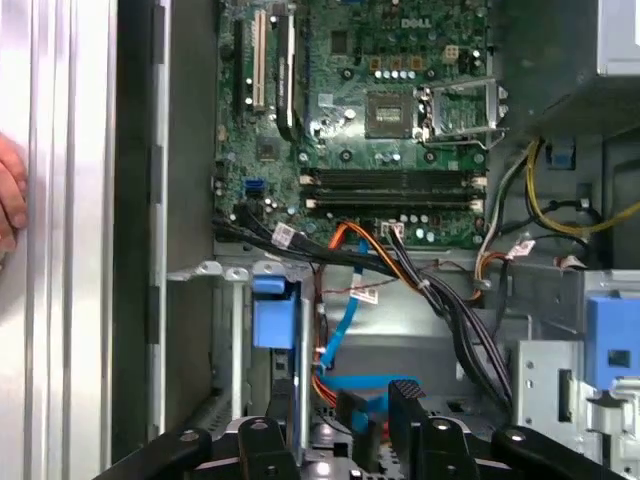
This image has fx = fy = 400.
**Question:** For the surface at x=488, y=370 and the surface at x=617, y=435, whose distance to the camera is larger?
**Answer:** the surface at x=488, y=370

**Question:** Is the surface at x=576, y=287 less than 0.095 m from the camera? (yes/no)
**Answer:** no

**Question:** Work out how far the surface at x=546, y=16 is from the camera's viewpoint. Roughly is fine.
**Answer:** ~0.27 m

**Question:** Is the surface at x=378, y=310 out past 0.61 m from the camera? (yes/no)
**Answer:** no

